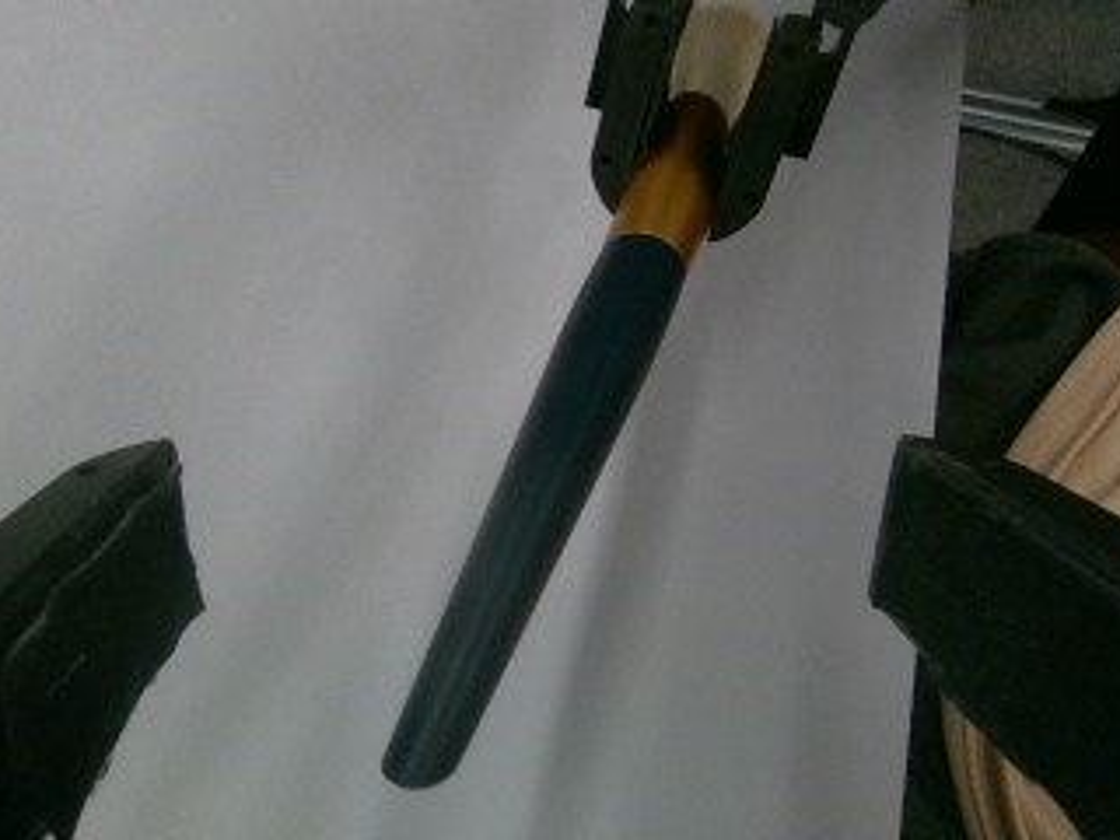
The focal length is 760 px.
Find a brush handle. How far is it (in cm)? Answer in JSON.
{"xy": [607, 341], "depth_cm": 13.2}
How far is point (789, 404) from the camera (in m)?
0.226
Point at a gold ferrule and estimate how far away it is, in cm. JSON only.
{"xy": [666, 208], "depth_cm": 14.6}
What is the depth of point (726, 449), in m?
0.219
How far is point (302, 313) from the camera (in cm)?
23.9
